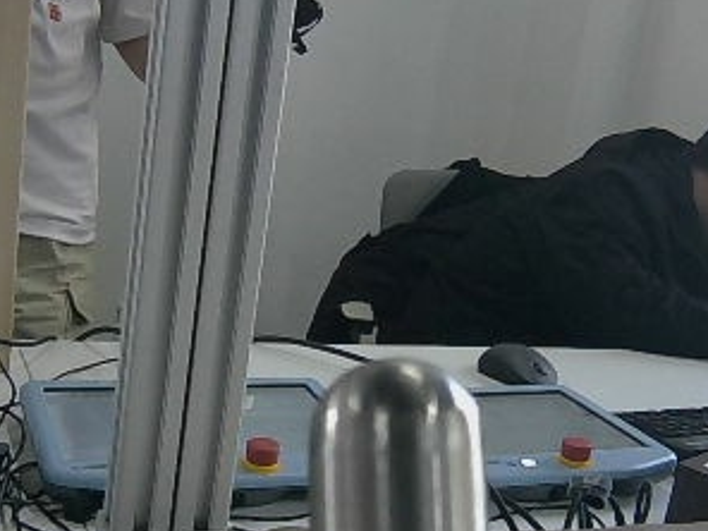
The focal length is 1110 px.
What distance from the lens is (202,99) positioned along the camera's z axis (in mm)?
521

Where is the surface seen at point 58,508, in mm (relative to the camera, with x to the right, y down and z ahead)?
(-234, 192, 868)

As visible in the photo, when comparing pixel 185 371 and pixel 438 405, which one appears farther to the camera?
pixel 185 371

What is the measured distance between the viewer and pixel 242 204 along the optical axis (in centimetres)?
54.4

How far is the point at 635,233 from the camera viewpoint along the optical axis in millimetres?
1695

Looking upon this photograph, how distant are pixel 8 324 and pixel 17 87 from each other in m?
0.240

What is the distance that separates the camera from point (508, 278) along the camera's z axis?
1.804 meters

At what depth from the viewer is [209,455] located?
574mm

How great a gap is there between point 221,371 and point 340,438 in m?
0.446

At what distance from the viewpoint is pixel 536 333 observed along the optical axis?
1759 millimetres

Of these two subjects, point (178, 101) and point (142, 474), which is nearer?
point (178, 101)

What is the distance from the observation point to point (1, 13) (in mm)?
1062

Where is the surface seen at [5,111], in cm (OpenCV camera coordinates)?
(-33.7, -14.9, 108.3)

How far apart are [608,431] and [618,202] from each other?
2.151 ft

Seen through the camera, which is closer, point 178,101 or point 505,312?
point 178,101

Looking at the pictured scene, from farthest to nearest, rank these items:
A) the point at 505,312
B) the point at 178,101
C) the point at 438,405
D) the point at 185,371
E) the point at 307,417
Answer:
the point at 505,312, the point at 307,417, the point at 185,371, the point at 178,101, the point at 438,405

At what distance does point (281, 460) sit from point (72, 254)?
719 mm

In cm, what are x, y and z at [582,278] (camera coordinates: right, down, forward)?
(34.2, 2.0, 167.7)

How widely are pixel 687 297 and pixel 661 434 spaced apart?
0.509 meters

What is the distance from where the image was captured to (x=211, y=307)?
0.553m

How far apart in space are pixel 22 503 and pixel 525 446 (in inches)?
18.36

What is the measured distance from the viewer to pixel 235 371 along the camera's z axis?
22.28 inches

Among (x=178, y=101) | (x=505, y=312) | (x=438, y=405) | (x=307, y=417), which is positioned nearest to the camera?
(x=438, y=405)
